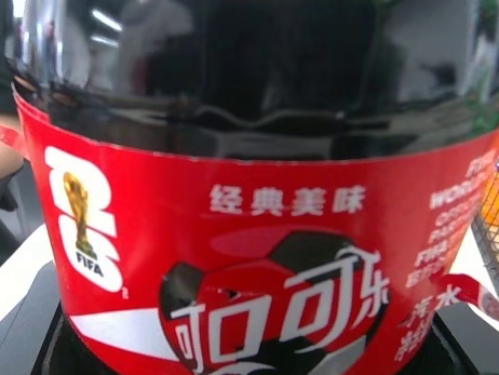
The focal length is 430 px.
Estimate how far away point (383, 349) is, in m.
0.059
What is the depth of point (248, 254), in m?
0.051
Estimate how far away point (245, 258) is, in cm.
5.1
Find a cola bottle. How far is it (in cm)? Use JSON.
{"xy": [275, 147], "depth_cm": 4.5}
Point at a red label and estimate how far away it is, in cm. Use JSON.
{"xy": [234, 285], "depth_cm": 5.3}
